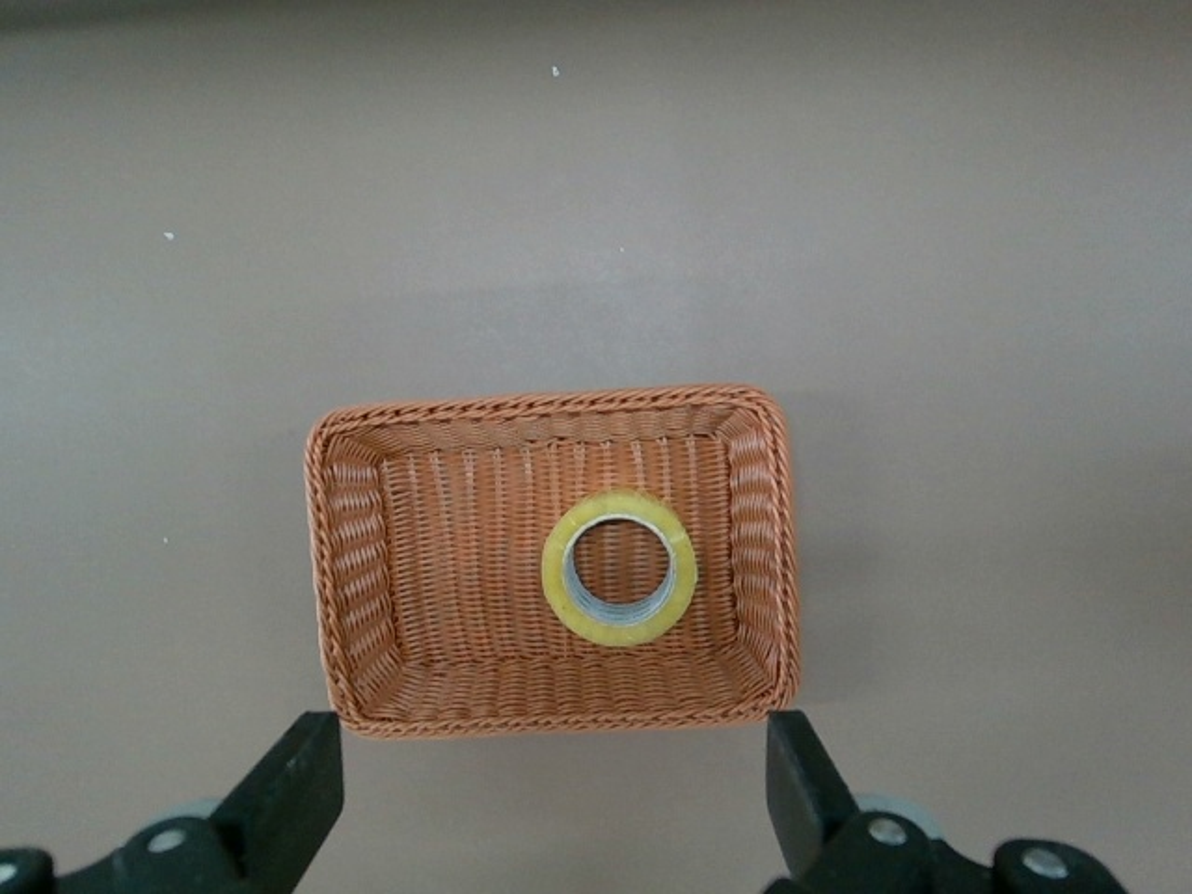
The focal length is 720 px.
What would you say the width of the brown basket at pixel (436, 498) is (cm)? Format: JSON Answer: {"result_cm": 23.8}
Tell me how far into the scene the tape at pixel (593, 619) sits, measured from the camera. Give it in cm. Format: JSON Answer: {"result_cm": 52.0}
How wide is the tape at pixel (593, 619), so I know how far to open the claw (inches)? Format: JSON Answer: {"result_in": 4.3}
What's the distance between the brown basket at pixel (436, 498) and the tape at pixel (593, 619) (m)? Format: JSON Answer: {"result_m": 0.157}
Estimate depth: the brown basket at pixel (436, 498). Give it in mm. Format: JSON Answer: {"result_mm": 567}
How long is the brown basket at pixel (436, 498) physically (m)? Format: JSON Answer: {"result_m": 0.338}
